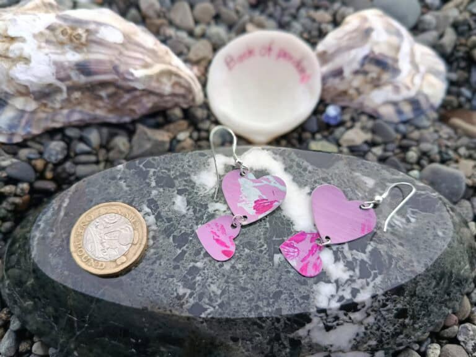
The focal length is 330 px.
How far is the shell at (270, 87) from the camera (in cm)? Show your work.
Endpoints: (205, 87), (321, 87)
Real span ≈ 5.8 cm
Span in pixels = 321 - 205 = 116 px
Depth = focal length × real span / span in pixels = 330 × 5.8 / 116 = 16.5 cm
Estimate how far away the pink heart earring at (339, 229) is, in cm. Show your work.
Endpoints: (288, 263), (411, 184)
Real span ≈ 5.0 cm
Span in pixels = √((411 - 288)² + (263 - 184)²) = 146 px
Depth = focal length × real span / span in pixels = 330 × 5.0 / 146 = 11.3 cm
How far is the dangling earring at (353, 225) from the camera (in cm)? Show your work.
Endpoints: (289, 263), (411, 183)
Real span ≈ 5.0 cm
Span in pixels = √((411 - 289)² + (263 - 183)²) = 146 px
Depth = focal length × real span / span in pixels = 330 × 5.0 / 146 = 11.3 cm
